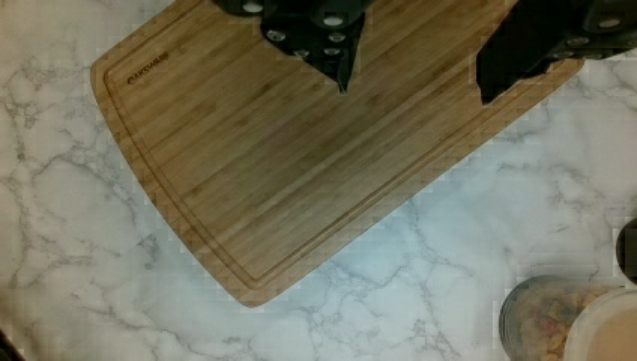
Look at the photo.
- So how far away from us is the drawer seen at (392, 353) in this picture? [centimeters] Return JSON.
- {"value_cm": null}
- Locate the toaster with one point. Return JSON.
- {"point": null}
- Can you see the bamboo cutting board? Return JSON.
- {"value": true}
